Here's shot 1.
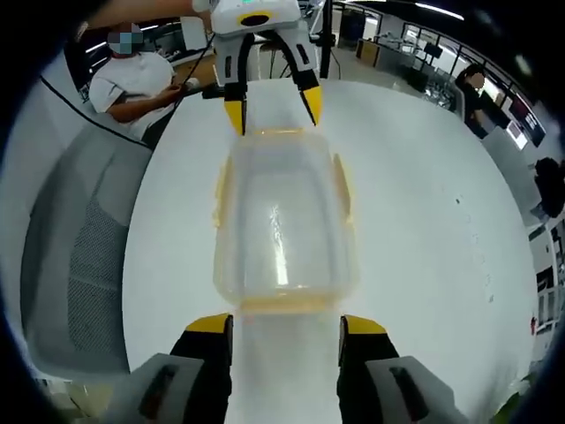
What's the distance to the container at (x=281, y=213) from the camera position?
approx. 22.8 cm
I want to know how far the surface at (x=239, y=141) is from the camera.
approx. 29.1 cm
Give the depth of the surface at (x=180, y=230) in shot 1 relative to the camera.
approx. 22.0 cm
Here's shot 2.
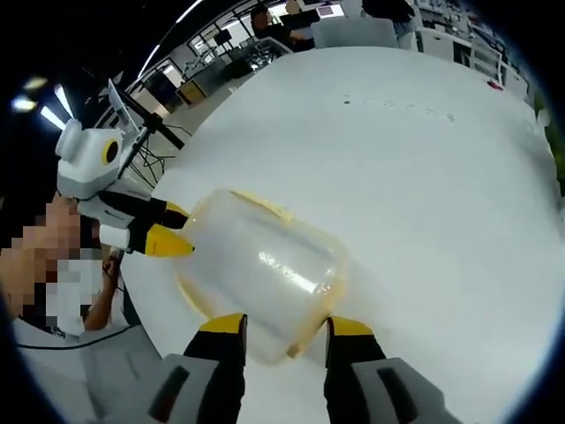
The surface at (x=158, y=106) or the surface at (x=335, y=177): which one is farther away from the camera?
the surface at (x=158, y=106)
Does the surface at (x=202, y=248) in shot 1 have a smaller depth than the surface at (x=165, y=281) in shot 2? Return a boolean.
true
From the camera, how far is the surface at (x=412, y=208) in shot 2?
approx. 17.1 cm
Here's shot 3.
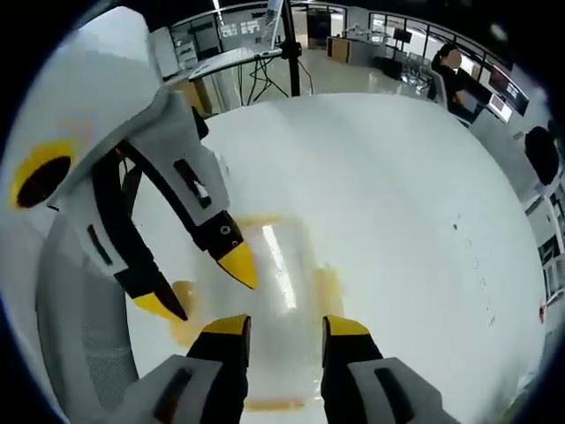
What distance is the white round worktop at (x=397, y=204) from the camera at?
approx. 25.3 cm
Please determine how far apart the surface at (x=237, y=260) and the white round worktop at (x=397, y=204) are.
approx. 25.9 cm
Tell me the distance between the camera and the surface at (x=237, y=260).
approx. 10.8 cm
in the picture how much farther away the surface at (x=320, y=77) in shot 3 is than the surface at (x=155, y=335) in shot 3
approx. 210.5 cm
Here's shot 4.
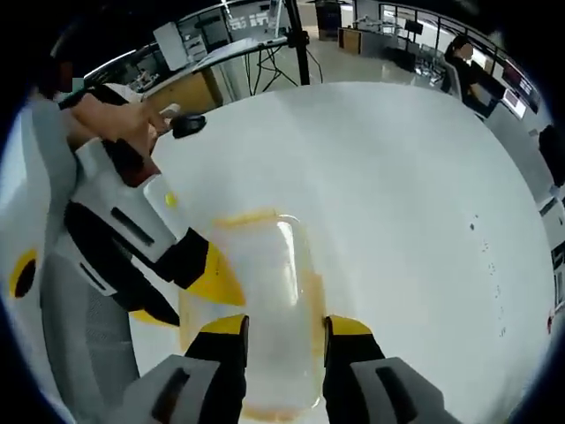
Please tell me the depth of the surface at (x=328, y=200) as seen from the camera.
approx. 23.7 cm
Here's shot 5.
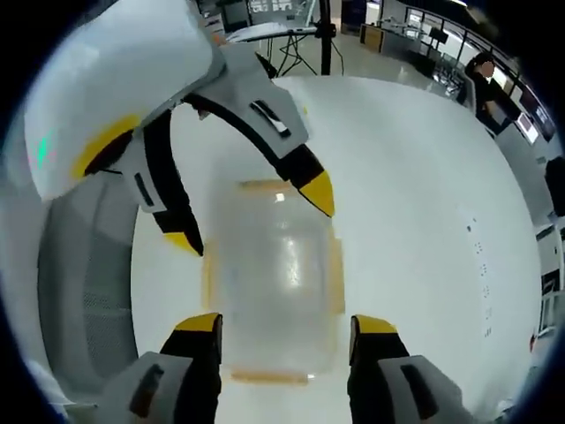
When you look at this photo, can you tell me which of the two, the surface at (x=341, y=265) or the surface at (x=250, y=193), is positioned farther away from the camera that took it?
the surface at (x=250, y=193)
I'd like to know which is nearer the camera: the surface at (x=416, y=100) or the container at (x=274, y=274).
the container at (x=274, y=274)
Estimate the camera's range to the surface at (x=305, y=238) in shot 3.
approx. 24.1 cm
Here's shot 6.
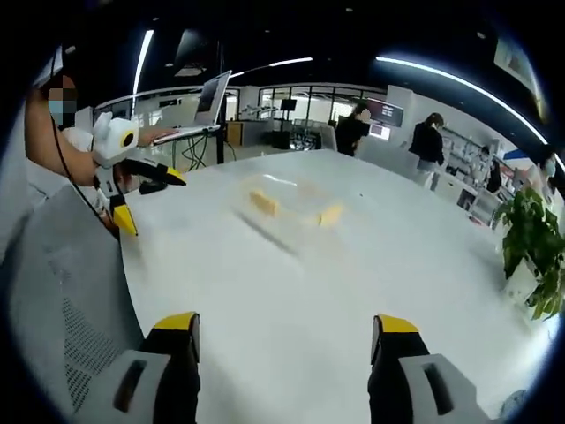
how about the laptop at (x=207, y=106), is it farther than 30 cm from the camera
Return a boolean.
true
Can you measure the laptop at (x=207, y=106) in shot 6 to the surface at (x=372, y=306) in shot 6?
approx. 88.4 cm
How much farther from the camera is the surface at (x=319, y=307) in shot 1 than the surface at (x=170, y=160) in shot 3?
10.9 cm
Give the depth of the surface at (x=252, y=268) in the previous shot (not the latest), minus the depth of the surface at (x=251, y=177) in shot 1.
-3.7 cm
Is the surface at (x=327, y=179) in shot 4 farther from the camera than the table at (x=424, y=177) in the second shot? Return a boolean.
true
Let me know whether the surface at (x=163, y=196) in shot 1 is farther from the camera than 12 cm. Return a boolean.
true
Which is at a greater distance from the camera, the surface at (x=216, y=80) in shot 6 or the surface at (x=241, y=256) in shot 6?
the surface at (x=216, y=80) in shot 6
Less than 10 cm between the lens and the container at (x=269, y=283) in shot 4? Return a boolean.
false
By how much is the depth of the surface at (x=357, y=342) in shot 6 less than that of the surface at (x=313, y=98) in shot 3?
26.7 cm
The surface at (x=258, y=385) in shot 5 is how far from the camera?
approx. 16.1 cm
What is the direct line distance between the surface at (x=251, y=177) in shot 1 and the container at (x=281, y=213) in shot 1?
approx. 7.3 cm
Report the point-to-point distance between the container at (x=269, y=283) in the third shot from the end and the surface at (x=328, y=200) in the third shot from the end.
approx. 12.8 cm
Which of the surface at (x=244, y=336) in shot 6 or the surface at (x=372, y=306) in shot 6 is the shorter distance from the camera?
the surface at (x=244, y=336) in shot 6
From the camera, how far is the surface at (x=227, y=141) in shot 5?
approx. 30.2 cm
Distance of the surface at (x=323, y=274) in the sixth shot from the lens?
approx. 25.7 cm
